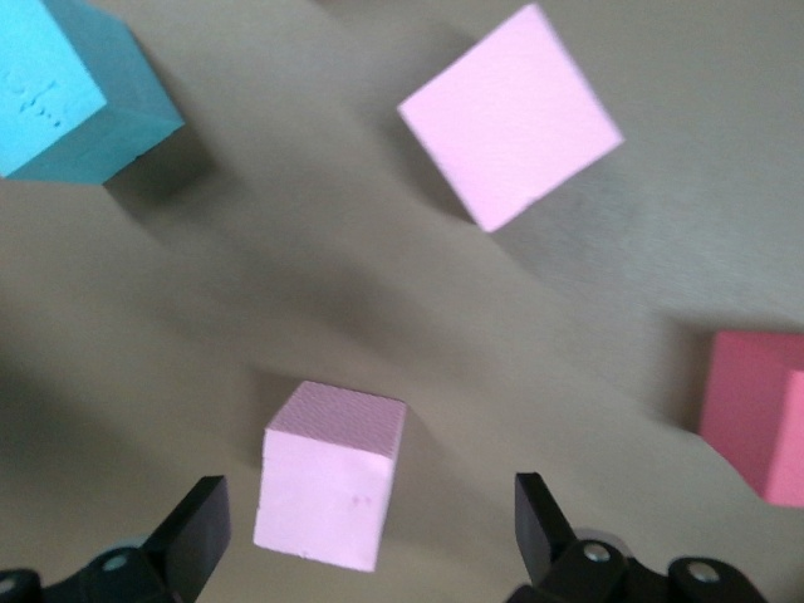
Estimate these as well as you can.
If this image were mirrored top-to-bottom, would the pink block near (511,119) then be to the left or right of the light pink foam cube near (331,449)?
Right.
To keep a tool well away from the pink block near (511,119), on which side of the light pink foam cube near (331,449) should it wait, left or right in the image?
Left.
